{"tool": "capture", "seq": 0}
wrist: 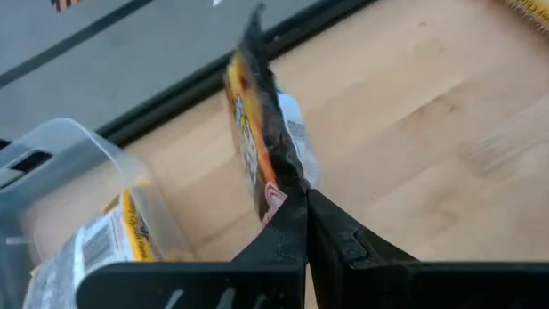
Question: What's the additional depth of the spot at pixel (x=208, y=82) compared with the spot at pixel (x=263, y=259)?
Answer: 20.6cm.

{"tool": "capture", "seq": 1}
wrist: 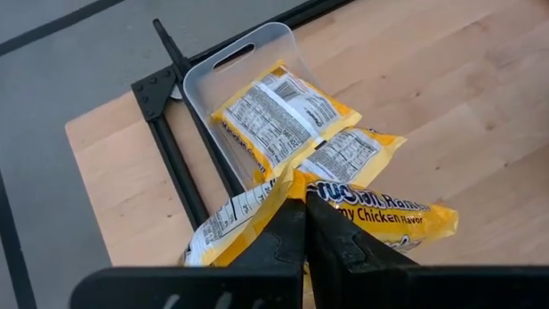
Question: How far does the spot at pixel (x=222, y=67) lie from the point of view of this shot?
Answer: 40.8cm.

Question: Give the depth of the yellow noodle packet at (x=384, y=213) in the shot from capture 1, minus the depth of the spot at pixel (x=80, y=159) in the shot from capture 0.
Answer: -12.3cm.

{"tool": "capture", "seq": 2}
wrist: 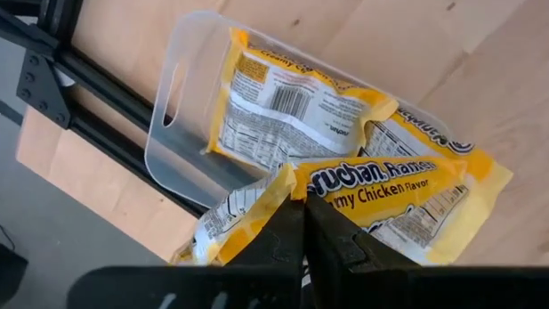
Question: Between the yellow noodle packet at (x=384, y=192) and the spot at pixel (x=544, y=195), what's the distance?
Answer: 23.6cm.

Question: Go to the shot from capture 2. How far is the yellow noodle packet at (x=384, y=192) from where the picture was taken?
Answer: 12.4cm.

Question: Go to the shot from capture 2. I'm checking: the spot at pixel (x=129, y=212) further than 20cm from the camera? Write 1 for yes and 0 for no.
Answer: 1

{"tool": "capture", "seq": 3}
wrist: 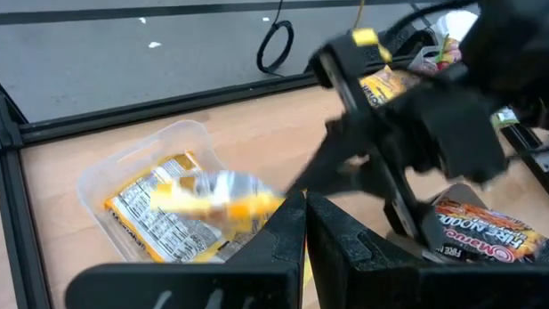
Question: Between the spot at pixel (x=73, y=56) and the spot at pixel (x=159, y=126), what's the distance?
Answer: 125.7cm.

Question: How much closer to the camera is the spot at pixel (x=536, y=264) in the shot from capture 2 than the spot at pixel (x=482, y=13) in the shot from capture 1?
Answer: 11.6cm.

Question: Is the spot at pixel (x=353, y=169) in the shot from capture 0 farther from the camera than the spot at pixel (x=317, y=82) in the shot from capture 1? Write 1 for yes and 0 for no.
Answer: 0

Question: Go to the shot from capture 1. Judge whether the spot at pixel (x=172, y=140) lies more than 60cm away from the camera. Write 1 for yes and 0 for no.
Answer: 0

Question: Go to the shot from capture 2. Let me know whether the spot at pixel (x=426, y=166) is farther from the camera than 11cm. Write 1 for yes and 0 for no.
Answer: 1

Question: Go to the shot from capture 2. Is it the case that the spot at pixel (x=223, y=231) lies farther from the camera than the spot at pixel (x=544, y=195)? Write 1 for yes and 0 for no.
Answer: 0

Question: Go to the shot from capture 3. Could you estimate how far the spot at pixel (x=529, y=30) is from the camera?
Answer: 16.3cm.

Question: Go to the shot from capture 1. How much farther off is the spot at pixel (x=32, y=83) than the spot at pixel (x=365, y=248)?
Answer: 134.1cm.

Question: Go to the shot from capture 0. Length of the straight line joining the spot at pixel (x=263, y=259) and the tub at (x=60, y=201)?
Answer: 29.4cm.

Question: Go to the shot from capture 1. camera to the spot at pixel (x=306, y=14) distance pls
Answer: 40.4cm.

